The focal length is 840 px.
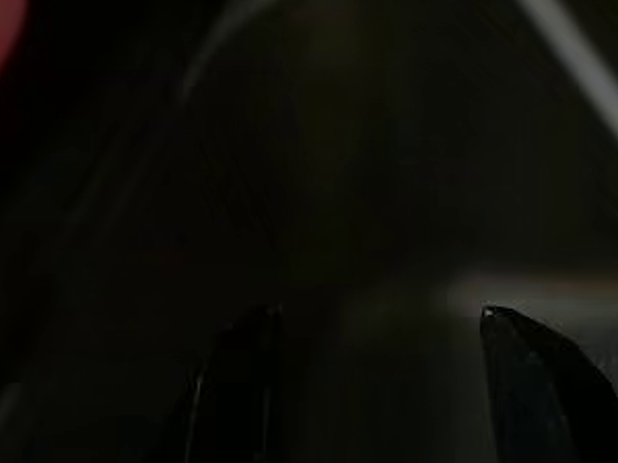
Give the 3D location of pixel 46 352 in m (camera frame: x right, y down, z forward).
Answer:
(-0.061, 0.028, 0.193)

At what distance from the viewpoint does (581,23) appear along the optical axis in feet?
1.01

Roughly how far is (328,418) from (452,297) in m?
0.09

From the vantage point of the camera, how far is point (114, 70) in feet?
0.81

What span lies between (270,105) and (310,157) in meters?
0.03

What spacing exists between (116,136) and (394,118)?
12.7 centimetres

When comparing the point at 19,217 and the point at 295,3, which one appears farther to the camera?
the point at 295,3

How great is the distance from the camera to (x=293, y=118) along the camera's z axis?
30.1cm

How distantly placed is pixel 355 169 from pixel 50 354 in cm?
16.5

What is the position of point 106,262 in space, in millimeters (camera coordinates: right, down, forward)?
(-53, 8, 216)

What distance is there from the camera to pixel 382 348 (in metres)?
0.38

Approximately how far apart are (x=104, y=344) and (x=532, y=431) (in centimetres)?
14.2

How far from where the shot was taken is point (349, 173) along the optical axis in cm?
32.7

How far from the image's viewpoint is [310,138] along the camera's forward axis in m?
0.31

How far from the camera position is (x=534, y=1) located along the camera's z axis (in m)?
0.30

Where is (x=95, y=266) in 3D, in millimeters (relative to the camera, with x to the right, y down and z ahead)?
(-55, 9, 212)

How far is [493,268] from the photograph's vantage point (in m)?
0.39

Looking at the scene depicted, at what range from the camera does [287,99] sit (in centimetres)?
29.8

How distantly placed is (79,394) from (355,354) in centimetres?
19.2

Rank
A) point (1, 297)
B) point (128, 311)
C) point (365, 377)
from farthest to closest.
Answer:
point (365, 377)
point (128, 311)
point (1, 297)

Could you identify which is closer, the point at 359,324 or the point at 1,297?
the point at 1,297

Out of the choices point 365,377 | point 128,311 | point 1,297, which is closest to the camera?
point 1,297

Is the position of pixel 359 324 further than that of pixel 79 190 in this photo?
Yes
